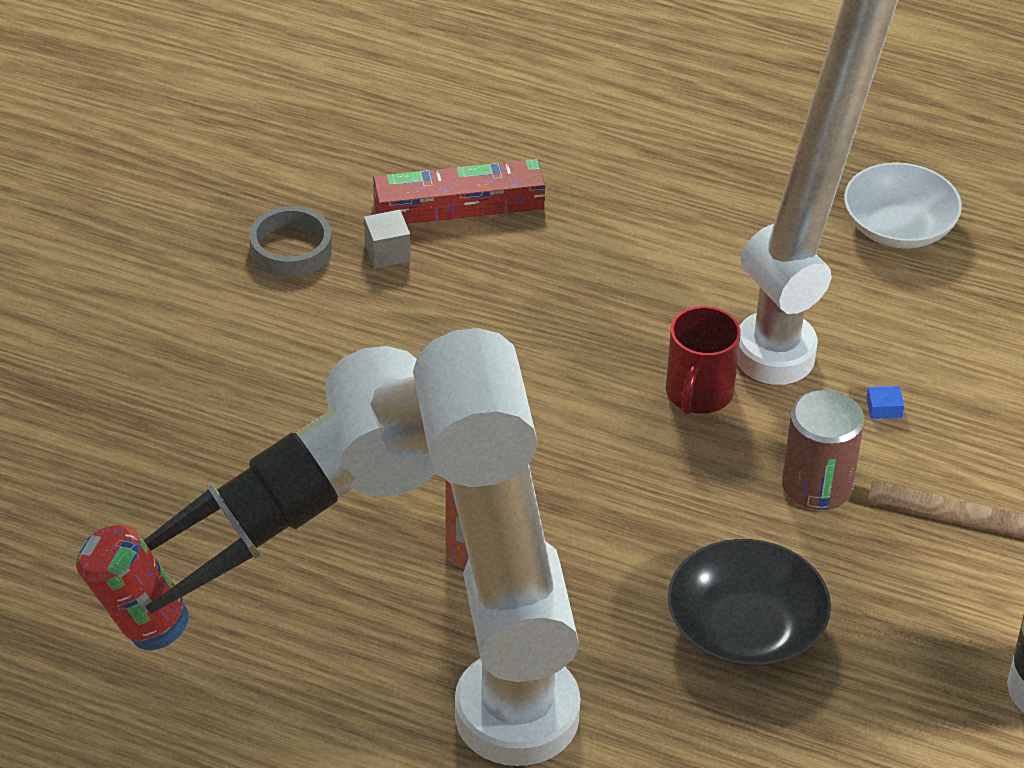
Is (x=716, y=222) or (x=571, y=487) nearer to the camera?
(x=571, y=487)

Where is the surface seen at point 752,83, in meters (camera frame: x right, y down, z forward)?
(0.291, -0.363, 3.251)

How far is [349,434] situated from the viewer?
7.642ft

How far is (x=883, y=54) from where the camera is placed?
3295 millimetres

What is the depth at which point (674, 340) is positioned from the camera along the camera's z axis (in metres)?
2.814

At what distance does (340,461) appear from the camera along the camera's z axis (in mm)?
2336

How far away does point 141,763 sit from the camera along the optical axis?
2530mm

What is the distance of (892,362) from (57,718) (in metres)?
0.981

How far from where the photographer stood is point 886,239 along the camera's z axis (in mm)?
3009

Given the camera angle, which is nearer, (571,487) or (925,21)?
(571,487)

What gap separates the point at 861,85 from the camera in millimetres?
2651

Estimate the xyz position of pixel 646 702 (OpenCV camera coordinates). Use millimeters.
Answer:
(130, 307, 2591)

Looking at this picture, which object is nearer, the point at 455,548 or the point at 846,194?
the point at 455,548

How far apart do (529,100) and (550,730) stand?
37.96 inches

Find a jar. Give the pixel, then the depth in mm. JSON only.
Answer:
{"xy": [131, 586], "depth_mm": 2305}

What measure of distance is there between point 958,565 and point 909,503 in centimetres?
8.2

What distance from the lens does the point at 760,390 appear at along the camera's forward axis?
2888mm

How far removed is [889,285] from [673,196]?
27.7 centimetres
